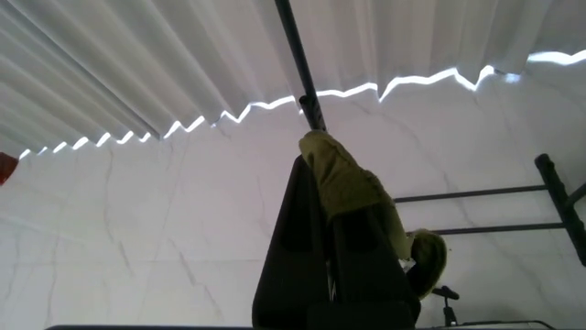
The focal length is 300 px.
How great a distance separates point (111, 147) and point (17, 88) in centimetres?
52.6

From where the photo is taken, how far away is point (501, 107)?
4.195 ft

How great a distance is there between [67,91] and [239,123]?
901mm

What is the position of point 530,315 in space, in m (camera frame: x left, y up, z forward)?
(-0.734, -0.459, 0.911)

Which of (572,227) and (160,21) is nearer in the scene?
(572,227)

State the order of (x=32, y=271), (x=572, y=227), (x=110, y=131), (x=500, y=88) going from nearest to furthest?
(x=572, y=227), (x=500, y=88), (x=32, y=271), (x=110, y=131)

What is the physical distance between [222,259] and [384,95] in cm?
108.8

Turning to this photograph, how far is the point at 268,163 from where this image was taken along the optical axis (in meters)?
1.481

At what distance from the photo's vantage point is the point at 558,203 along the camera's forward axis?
1019mm

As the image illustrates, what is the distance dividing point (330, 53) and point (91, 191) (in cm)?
155.3

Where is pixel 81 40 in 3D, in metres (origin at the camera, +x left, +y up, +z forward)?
(0.907, 0.541, 1.268)

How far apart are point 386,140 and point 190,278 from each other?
1059mm

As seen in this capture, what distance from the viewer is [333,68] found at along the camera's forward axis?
4.708ft

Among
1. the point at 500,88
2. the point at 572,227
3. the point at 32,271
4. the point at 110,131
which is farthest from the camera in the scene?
the point at 110,131

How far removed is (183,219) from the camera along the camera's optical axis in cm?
145.2

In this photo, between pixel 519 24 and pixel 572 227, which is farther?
pixel 519 24

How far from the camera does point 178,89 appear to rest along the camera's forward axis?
1.538m

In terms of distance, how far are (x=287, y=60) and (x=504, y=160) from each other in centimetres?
98.8

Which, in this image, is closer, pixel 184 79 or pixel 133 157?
pixel 184 79

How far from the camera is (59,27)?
120.6cm

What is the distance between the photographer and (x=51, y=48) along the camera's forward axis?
1.267 m

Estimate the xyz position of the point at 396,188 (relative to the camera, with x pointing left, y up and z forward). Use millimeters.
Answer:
(-436, -91, 1237)

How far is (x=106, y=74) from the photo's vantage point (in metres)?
1.423
